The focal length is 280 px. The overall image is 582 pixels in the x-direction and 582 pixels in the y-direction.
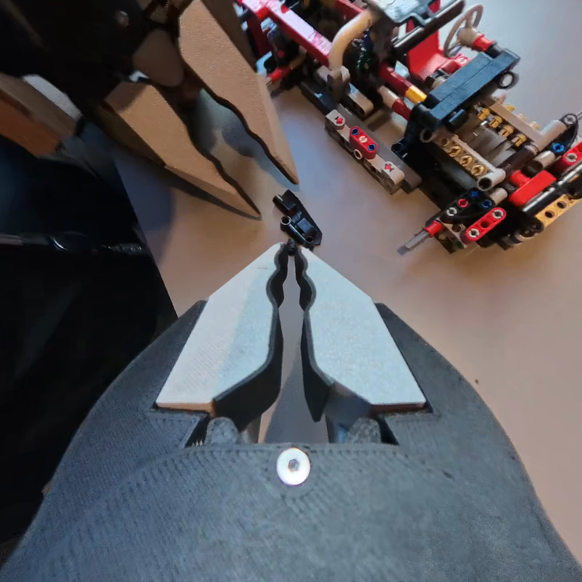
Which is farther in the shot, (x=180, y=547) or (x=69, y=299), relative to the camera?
(x=69, y=299)

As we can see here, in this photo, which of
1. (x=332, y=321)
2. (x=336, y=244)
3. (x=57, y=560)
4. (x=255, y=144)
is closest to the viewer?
(x=57, y=560)

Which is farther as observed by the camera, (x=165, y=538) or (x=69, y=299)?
(x=69, y=299)

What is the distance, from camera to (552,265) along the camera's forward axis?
6.31 inches

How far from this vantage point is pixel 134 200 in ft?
0.729

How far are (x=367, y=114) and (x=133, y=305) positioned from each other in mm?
272

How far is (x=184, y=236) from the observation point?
0.683 ft

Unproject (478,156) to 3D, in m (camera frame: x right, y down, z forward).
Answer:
(0.099, -0.072, 0.142)

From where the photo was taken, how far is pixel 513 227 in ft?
0.495

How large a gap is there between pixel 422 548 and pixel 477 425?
0.098 ft

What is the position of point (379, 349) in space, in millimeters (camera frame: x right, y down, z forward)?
(25, 16, 79)

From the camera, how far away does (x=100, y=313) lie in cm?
25.0

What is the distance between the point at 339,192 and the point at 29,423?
0.956ft

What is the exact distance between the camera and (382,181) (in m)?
0.183

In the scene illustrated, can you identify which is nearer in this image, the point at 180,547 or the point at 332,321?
the point at 180,547

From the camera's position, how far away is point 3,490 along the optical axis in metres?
0.227

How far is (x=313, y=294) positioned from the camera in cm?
10.0

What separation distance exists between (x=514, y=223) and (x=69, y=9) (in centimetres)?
24.2

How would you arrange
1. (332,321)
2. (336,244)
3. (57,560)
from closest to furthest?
1. (57,560)
2. (332,321)
3. (336,244)

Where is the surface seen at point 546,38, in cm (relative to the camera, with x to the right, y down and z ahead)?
(17.8, -17.6, 18.1)

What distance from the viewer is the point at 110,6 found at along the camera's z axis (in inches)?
4.77

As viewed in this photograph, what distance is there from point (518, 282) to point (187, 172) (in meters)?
0.207

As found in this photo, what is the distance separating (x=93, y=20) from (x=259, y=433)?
0.231 m
